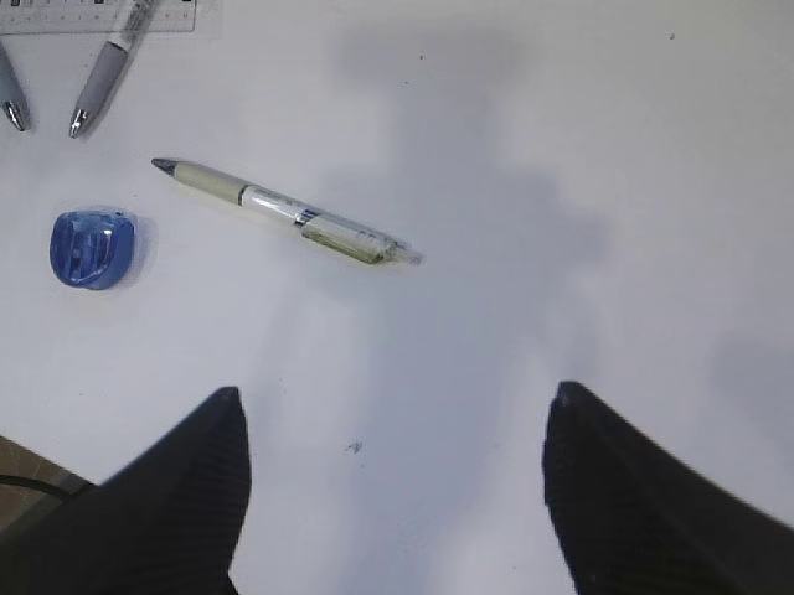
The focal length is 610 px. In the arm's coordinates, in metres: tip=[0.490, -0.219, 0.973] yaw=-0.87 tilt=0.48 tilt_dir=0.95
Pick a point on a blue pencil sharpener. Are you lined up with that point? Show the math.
Blue pencil sharpener: at (92, 247)
Where the gripper would land: (432, 339)
Error right in the picture ~ -0.173 m
Error up in the picture ~ 0.048 m
Picture right, in the arm's axes = (cos(yaw), sin(yaw)) = (cos(-0.87), sin(-0.87)) = (0.645, -0.764)
Picture up, in the arm's axes = (-sin(yaw), cos(yaw)) = (0.764, 0.645)
Move = error right * picture right + error up * picture up = -0.173 * (0.645, -0.764) + 0.048 * (0.764, 0.645) = (-0.075, 0.163) m
Target = tip + move = (0.490, -0.219) + (-0.075, 0.163) = (0.415, -0.056) m
Length of the move = sqrt((-0.075)**2 + 0.163**2) = 0.179 m
Lined up (within 0.02 m)? 0.179 >= 0.02, so no
